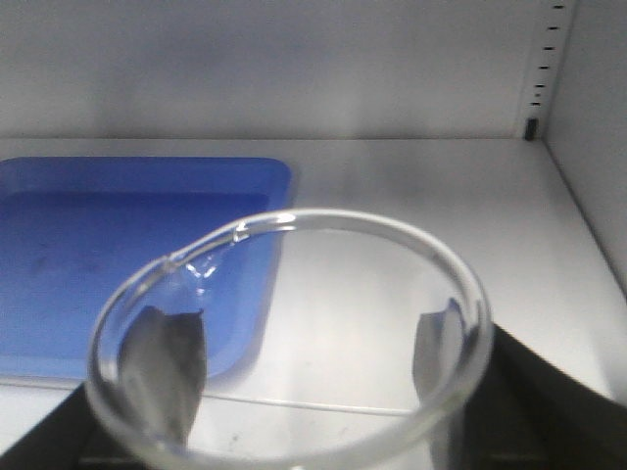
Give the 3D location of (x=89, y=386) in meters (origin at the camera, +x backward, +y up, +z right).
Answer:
(-0.083, -0.029, -0.038)

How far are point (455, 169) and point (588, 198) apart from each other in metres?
0.125

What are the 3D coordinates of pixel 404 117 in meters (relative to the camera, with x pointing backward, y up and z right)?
(-0.554, 0.115, 0.105)

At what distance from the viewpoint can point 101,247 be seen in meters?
0.433

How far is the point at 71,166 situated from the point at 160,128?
0.128m

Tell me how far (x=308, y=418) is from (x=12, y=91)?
21.97 inches

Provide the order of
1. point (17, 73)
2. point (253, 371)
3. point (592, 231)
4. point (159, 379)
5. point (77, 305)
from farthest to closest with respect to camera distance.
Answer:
point (17, 73), point (592, 231), point (77, 305), point (253, 371), point (159, 379)

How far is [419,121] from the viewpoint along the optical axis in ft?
1.818

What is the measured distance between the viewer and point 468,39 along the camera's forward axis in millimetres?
495

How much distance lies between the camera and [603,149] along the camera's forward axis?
398mm

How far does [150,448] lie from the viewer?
7.1 cm

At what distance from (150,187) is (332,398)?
1.010 feet

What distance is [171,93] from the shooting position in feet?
1.886

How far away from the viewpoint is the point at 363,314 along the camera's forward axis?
1.144ft

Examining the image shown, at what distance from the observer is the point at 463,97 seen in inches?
20.89

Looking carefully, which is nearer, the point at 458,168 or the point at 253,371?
the point at 253,371

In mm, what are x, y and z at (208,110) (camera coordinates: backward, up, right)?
(-581, 130, -125)

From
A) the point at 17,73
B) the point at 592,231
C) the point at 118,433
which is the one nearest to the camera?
the point at 118,433

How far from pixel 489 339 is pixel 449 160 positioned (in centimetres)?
45.1

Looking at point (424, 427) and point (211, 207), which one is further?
point (211, 207)

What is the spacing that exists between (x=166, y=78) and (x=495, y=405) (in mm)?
559

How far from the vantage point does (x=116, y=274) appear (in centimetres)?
40.2
